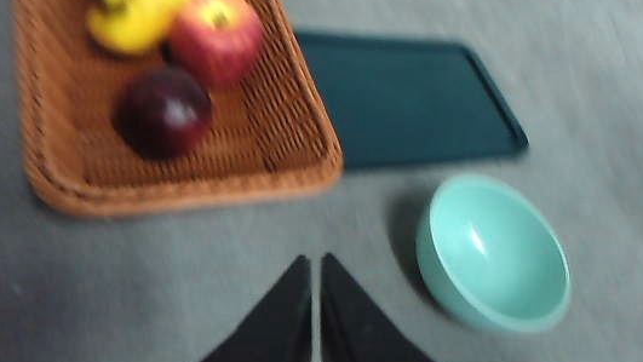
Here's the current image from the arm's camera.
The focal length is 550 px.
* **Euclidean distance the red apple at pixel (214,34) to the wicker basket at pixel (67,149):** 12.5 cm
* **required jaw opening for the plum at pixel (166,110):** 6.2 cm
* **closest between the red apple at pixel (214,34) and the wicker basket at pixel (67,149):** the wicker basket
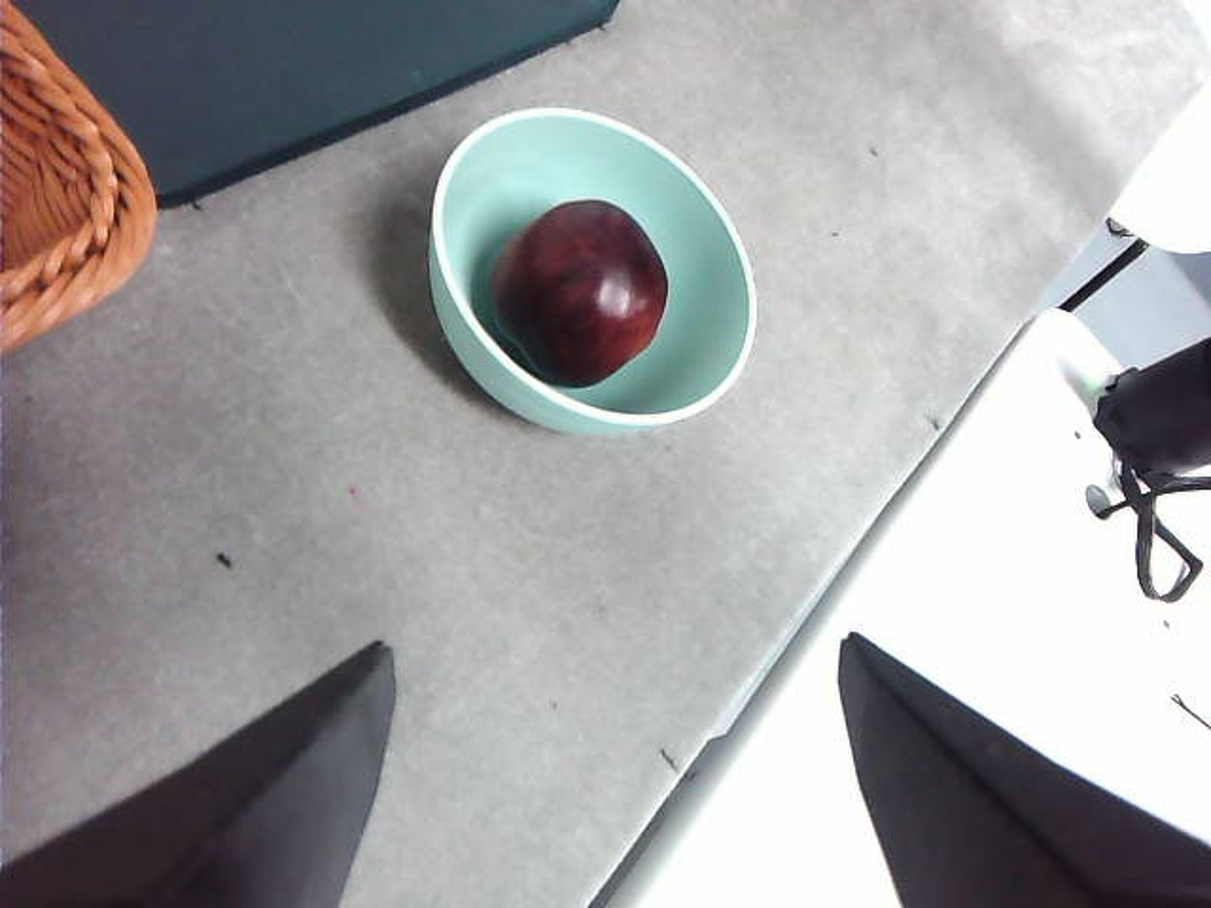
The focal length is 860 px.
* **Euclidean distance the plum at pixel (581,292) to the bowl at pixel (704,379):** 5.6 cm
